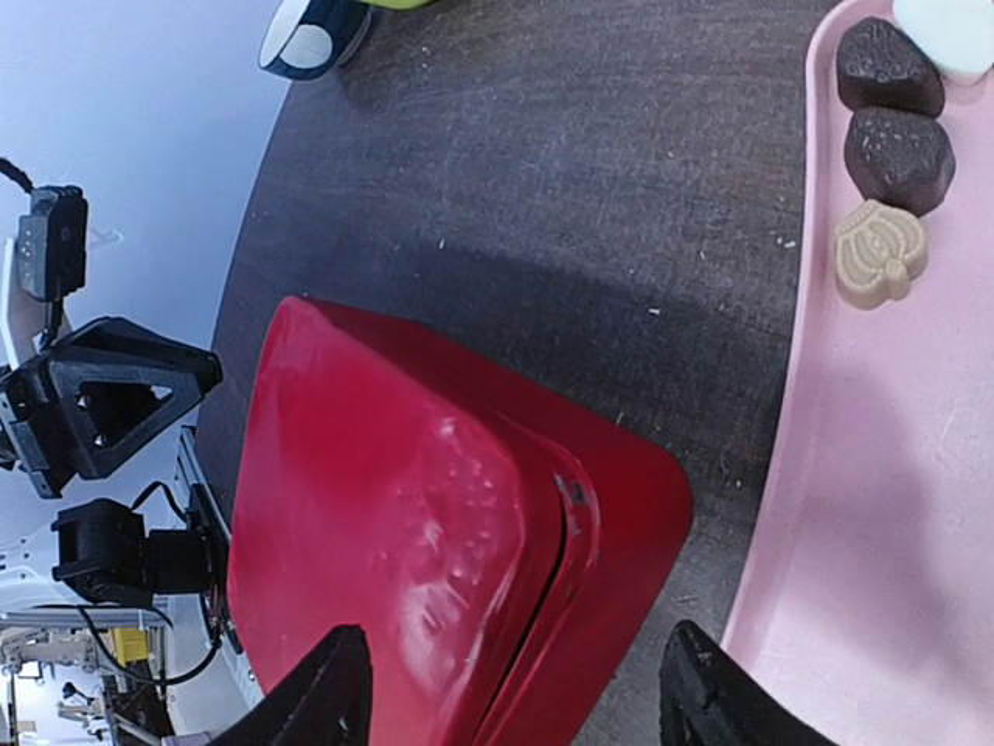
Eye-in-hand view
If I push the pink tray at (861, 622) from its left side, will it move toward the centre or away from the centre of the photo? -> Away from the centre
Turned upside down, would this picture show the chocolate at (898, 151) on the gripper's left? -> Yes
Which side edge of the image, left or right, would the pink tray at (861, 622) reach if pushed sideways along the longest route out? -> Left
